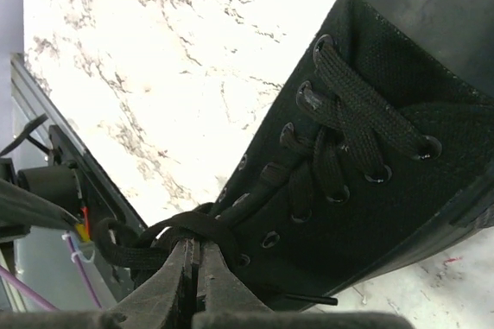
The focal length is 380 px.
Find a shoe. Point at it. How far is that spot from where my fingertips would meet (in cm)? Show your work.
Where the fingertips would meet: pixel (201, 245), depth ≈ 14.9 cm
Shoe: pixel (394, 161), depth ≈ 11.7 cm
Ahead = object depth - fingertip depth = 11.7 - 14.9 = -3.2 cm
Right of the fingertips ≈ 6.2 cm
Down from the fingertips ≈ -3.1 cm
Distance = sqrt(ahead^2 + right^2 + down^2) = sqrt((-3.2)^2 + 6.2^2 + (-3.1)^2) = 7.6 cm
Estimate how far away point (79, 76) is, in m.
0.40
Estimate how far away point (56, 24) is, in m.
0.42
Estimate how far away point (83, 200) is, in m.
0.42
